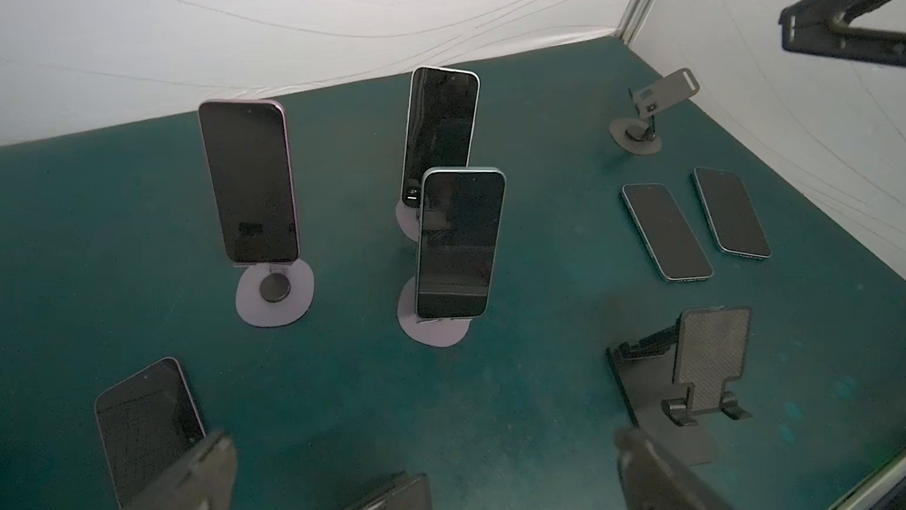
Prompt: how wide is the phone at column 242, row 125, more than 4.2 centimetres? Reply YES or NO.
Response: YES.

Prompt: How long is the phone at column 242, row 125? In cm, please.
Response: Roughly 14.1 centimetres.

